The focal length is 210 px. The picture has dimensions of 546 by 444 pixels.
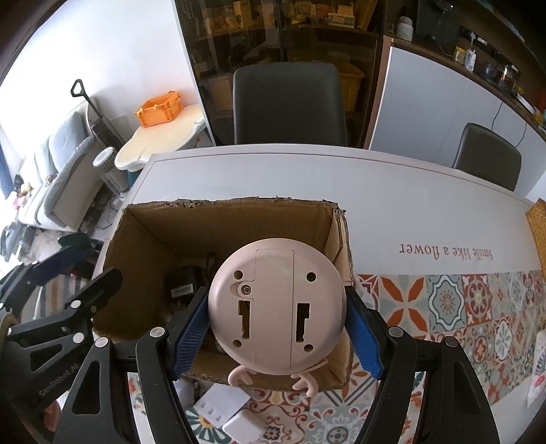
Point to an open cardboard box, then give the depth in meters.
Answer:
(154, 232), 0.240 meters

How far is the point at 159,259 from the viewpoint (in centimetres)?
26.5

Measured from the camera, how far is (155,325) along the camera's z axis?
9.37 inches

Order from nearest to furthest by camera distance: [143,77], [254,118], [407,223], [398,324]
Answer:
[398,324], [407,223], [254,118], [143,77]

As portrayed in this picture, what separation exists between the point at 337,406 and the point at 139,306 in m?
0.29

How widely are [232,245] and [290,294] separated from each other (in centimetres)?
17.8

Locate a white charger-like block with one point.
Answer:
(218, 406)

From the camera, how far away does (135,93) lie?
3.394 ft

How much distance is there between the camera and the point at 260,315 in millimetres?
90

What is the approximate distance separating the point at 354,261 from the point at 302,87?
60.1cm

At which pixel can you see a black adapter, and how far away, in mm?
(183, 285), 260 mm

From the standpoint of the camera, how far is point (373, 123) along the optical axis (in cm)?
80.0

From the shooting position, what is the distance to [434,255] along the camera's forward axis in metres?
0.30

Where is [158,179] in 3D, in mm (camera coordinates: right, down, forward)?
(-284, -135, 440)

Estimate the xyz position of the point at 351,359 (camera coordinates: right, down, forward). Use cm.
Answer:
(5.0, 8.2, 11.5)

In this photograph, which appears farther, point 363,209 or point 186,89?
point 186,89

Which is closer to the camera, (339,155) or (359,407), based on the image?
(359,407)

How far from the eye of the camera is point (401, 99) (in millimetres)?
617

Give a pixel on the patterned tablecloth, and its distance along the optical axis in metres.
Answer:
[444,307], 0.250 metres

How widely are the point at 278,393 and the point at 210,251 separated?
21.7 cm

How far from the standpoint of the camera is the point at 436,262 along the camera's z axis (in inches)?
11.41
